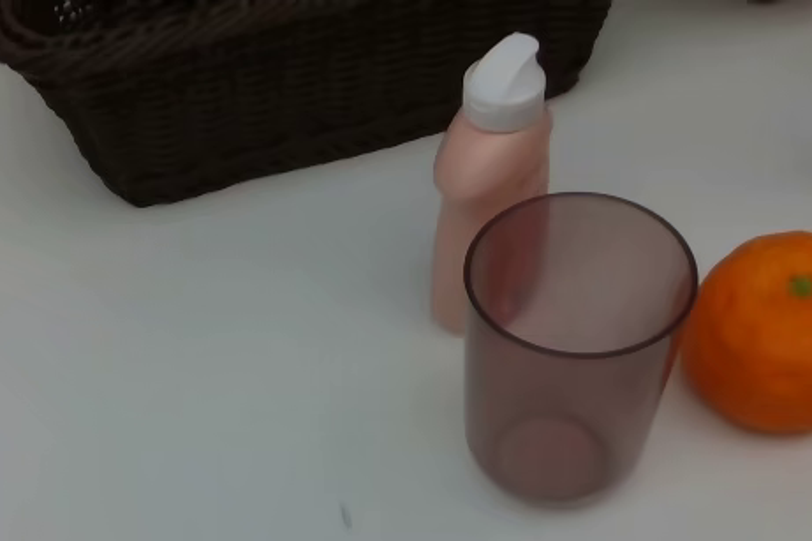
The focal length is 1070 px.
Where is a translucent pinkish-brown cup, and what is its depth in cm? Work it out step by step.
Location: (580, 281)
Endpoints: (581, 194), (581, 501)
Span in pixels = 501 - 194 = 307 px
Real span ~ 10.8 cm
Distance from the camera = focal length * real span / span in pixels = 1070 * 10.8 / 307 = 37.6 cm
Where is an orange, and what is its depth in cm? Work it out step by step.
Location: (772, 335)
Endpoints: (770, 235), (770, 432)
Span in pixels = 432 - 235 = 197 px
Real span ~ 7.4 cm
Distance from the camera = focal length * real span / span in pixels = 1070 * 7.4 / 197 = 40.2 cm
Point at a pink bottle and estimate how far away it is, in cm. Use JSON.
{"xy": [494, 157], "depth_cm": 38.4}
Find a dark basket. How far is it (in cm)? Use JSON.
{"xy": [187, 97], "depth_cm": 45.8}
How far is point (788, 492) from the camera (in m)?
0.40
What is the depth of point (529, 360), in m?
0.33
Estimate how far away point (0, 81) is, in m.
0.57
